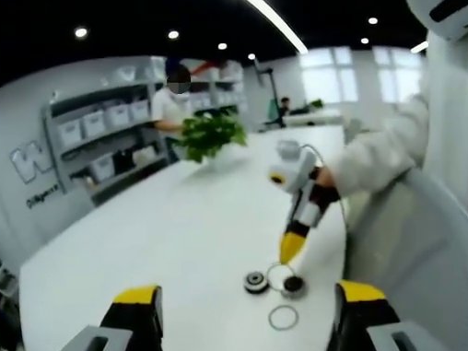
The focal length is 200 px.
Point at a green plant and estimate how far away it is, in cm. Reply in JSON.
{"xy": [204, 134], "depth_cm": 85.6}
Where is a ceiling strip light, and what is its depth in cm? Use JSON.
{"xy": [285, 29], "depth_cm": 273.4}
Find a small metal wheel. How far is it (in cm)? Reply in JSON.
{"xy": [256, 285], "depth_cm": 29.7}
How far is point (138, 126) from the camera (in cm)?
263.2
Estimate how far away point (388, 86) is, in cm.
328.6
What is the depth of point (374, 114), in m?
3.827
